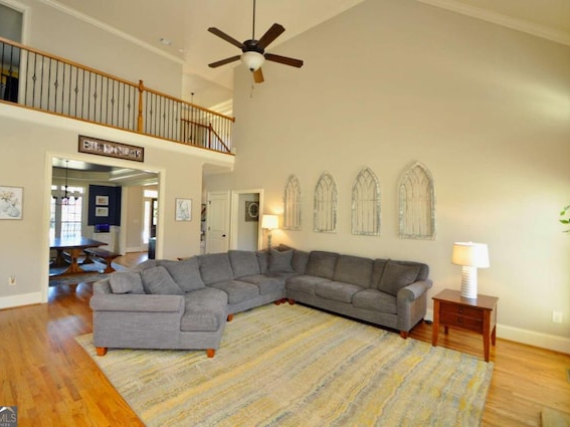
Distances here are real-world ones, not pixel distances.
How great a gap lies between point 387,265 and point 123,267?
6671mm

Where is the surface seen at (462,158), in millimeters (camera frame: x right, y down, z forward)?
(2382, -742, 3880)

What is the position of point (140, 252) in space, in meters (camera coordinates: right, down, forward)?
(-5.16, 1.40, 9.92)

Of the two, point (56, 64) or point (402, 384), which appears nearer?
point (402, 384)

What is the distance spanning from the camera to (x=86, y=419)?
192 cm

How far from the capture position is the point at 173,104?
680 cm

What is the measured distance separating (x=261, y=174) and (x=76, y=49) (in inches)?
171

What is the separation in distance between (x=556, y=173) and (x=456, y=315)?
198cm

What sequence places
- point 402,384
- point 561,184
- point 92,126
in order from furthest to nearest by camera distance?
point 92,126, point 561,184, point 402,384

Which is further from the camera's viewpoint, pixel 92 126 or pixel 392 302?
pixel 92 126

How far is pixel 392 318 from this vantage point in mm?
3573

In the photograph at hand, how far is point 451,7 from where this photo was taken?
156 inches

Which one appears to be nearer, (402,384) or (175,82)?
(402,384)

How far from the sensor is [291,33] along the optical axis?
5.92 meters

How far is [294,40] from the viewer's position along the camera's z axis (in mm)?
5978

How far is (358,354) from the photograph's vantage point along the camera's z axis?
3.04 metres

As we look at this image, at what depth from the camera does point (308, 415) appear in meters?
2.07

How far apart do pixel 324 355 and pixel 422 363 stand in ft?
3.22

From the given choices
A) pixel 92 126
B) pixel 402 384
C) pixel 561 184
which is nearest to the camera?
pixel 402 384

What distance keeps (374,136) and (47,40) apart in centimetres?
611

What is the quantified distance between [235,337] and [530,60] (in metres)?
4.80

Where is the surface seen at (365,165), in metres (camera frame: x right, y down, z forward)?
(1.33, -0.80, 4.76)

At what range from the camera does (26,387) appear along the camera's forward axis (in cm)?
222
